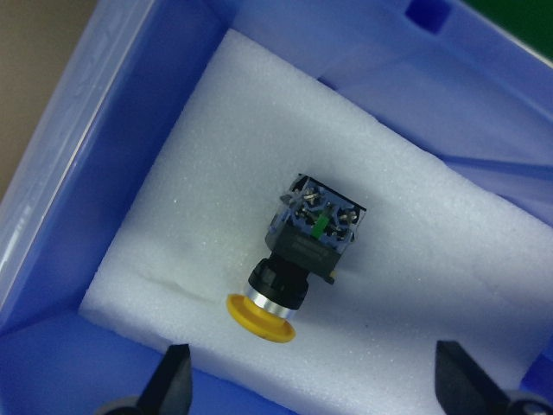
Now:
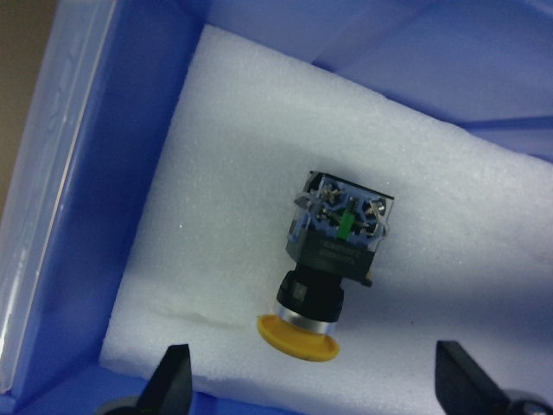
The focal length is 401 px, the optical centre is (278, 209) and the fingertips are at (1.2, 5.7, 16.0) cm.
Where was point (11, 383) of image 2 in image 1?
[0, 310]
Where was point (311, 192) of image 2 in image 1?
[295, 191]
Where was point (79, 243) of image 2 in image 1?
[83, 200]
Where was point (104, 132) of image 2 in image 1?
[124, 105]
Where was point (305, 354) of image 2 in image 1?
[264, 333]
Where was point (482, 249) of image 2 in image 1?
[441, 271]
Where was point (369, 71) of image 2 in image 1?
[365, 95]
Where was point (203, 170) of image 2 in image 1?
[204, 155]
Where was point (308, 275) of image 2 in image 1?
[278, 264]
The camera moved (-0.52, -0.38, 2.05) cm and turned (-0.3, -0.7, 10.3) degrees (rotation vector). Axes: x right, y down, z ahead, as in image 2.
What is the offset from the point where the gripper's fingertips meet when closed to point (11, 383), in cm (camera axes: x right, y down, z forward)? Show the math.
In image 1: (0, 310)
Lens distortion: small
With the camera's turn undone = (0, 310) rotated by (0.3, 0.7, -10.3) degrees = (30, 354)
Disparity in y = 354 − 383 = -29 px
Pixels from centre = 354 − 209 = 145 px
Depth = (focal length × move down − pixels from centre × move ahead) / disparity = (401 × (-0.38) − 145 × 2.05) / (-29) = (-152.38 − 297.25) / (-29) = -449.63 / (-29) = 15.5 cm
Right of the camera = (x − centre x) × depth / focal length = (11 − 278) × 15.5 / 401 = -10.3 cm
Down from the camera = (y − centre y) × depth / focal length = (383 − 209) × 15.5 / 401 = 6.7 cm
From the fingertips = (right, down, depth) − fingertips = (-10.3, 6.7, 15.5) − (1.2, 5.7, 16.0) = (-11.5, 1.0, -0.5) cm
Between the fingers? no
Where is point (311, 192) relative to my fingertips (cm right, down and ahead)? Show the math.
In image 1: (295, 191)
Lens distortion: small
With the camera's turn undone = (295, 191) rotated by (0.3, 0.7, -10.3) degrees = (296, 186)
Disparity in x = 296 − 311 = -15 px
Pixels from centre = 296 − 278 = 18 px
Depth = (focal length × move right − pixels from centre × move ahead) / disparity = (401 × (-0.52) − 18 × 2.05) / (-15) = (-208.52 − 36.9) / (-15) = -245.42 / (-15) = 16.4 cm
Right of the camera = (x − centre x) × depth / focal length = (311 − 278) × 16.4 / 401 = 1.3 cm
Down from the camera = (y − centre y) × depth / focal length = (192 − 209) × 16.4 / 401 = -0.7 cm
From the fingertips = (right, down, depth) − fingertips = (1.3, -0.7, 16.4) − (1.2, 5.7, 16.0) = (0.1, -6.4, 0.4) cm
Between the fingers? no
